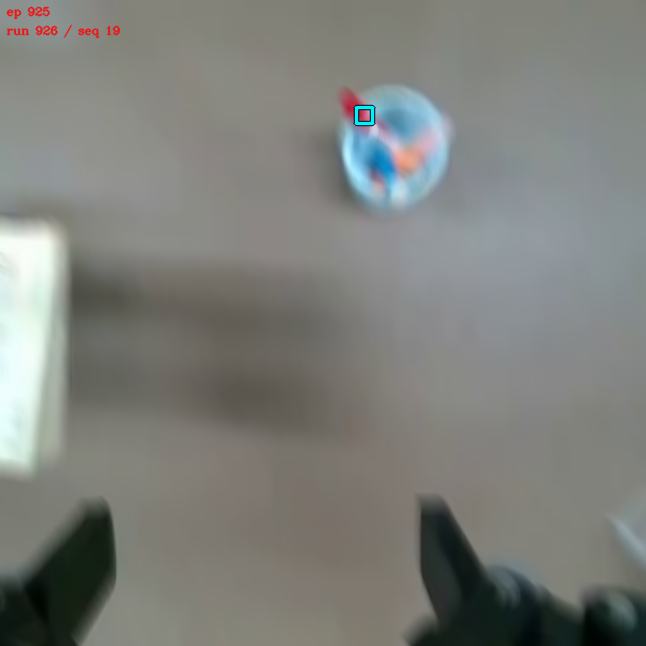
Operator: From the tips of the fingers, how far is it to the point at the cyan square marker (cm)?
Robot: 37.6
